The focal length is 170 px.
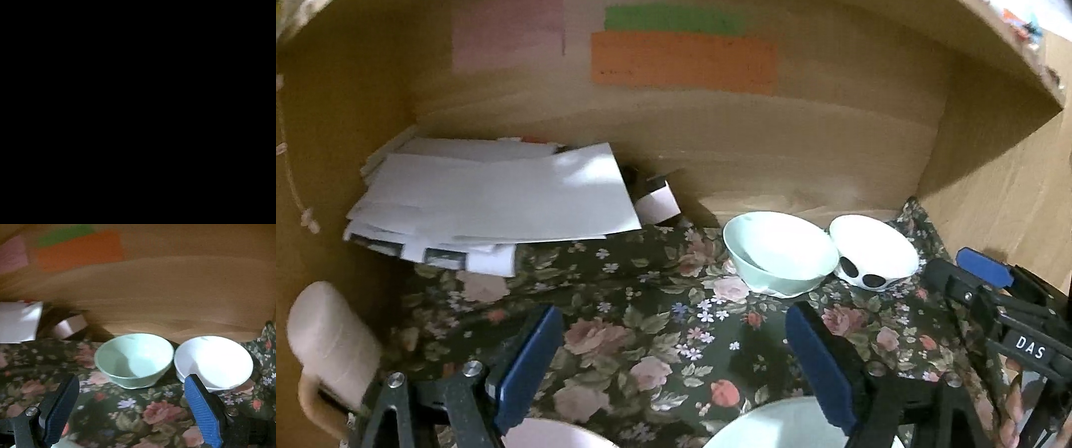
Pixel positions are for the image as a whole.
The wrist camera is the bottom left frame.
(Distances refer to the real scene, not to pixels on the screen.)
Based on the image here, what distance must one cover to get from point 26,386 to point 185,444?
0.341 meters

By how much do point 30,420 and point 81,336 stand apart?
0.324 meters

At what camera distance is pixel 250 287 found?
275 millimetres

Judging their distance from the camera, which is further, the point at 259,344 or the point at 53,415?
the point at 259,344

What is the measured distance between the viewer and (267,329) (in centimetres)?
30.0

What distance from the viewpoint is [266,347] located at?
0.300 metres

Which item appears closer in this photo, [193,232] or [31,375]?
[193,232]

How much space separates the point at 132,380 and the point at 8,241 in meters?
0.456

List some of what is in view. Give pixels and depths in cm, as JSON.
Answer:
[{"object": "mint green bowl", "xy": [135, 361], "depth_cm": 37.4}, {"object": "white bowl", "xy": [214, 362], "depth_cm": 32.5}, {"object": "tape roll", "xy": [71, 324], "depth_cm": 34.5}]

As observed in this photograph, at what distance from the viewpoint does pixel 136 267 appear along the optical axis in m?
0.308

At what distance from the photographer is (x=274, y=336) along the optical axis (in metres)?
0.267

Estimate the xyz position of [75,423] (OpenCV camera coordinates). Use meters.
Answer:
(-0.102, 0.147, 0.248)

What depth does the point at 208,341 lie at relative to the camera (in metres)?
0.336

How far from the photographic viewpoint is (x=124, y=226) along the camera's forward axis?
26.4 centimetres

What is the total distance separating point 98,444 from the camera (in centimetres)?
21.4

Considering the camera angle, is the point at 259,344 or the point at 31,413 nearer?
the point at 31,413

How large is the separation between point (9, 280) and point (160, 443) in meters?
0.532

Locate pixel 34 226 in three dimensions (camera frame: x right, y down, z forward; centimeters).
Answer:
(-23.0, -24.8, 27.7)
